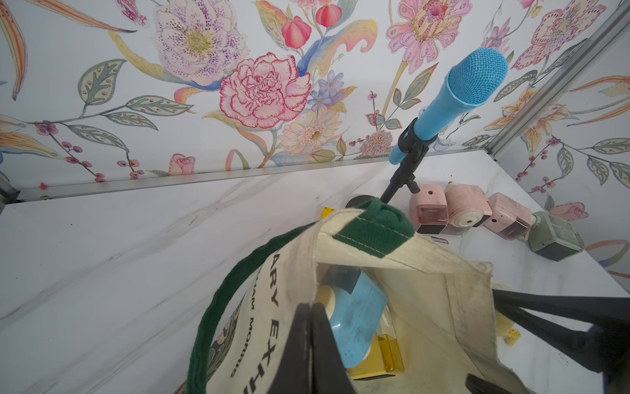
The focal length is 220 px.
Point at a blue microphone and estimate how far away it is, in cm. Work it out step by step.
Pixel: (473, 79)
Edge pixels: (446, 77), (470, 109)
Size in the image = √((470 - 446)² + (109 - 77)²) = 40 px
Physical size ≈ 4.0 cm
Depth = focal length × physical size / size in the image = 220 × 4.0 / 40 = 22.0 cm
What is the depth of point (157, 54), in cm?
29.5
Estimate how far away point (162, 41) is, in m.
0.287
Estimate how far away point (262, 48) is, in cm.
32.6
